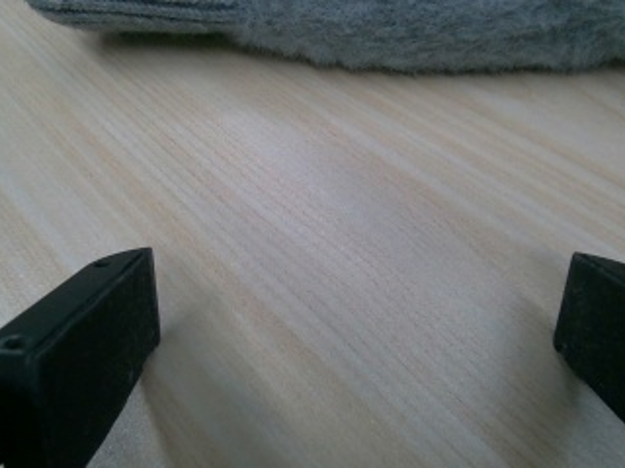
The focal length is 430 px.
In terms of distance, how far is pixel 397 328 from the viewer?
9.9 centimetres

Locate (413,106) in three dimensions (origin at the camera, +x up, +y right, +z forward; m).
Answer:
(0.039, 0.031, 0.130)

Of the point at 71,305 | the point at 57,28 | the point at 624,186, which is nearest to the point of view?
the point at 71,305

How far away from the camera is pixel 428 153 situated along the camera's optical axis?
0.12m

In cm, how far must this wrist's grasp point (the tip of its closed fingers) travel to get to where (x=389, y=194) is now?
2.1

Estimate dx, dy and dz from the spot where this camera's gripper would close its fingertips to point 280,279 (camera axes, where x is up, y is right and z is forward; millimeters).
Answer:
(-5, -17, -7)

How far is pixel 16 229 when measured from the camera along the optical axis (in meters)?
0.11

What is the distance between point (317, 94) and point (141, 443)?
0.345 ft

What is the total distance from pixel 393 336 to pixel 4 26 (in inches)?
6.55

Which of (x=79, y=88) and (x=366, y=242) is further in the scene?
(x=79, y=88)

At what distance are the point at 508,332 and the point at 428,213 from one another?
0.116 feet

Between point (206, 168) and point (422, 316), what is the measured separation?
0.07m

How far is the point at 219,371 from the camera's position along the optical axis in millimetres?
95

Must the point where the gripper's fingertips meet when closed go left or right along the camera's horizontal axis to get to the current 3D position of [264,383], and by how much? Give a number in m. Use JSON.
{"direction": "left", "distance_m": 0.020}

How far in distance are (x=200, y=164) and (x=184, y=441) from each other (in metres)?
0.07

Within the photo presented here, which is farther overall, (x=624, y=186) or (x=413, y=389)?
(x=624, y=186)

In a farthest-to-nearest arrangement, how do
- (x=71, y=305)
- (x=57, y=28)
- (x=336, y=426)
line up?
(x=57, y=28), (x=336, y=426), (x=71, y=305)

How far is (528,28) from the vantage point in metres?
0.12

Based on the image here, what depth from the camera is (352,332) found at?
99 millimetres

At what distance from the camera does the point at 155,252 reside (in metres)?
0.11

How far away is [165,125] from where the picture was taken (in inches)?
5.00

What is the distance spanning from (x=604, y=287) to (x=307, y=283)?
0.06 meters

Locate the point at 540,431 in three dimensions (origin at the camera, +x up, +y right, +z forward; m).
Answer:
(-0.042, 0.048, 0.088)

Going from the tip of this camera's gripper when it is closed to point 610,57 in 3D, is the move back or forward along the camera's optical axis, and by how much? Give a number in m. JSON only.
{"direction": "forward", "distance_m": 0.019}

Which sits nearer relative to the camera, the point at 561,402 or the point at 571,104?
the point at 561,402

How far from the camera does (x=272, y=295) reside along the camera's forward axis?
0.10 meters

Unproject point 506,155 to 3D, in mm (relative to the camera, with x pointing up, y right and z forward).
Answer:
(23, 56, 122)
